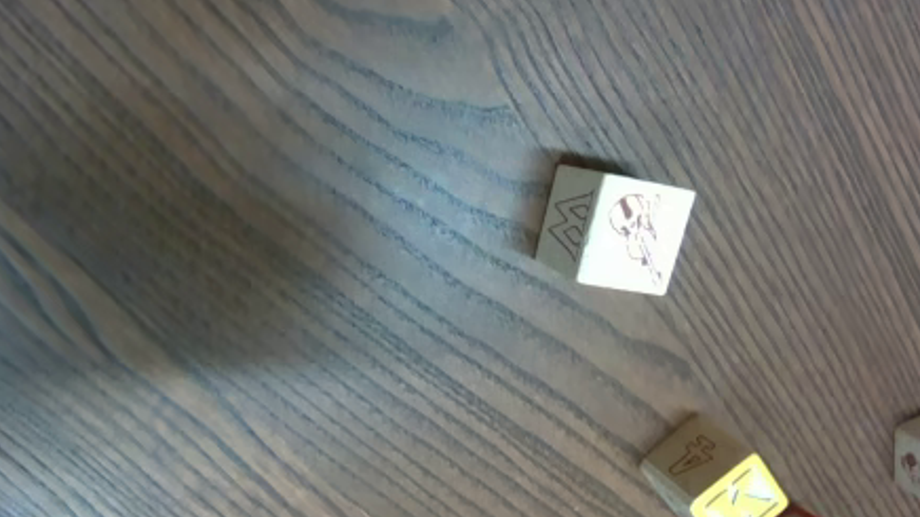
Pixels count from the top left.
Query: To centre the white cube at (612, 231) in view, should the wrist camera pan left or right?
Result: right
Query: Which side of the image has the yellow-faced cube at (707, 473) in it, left or right?
Result: right
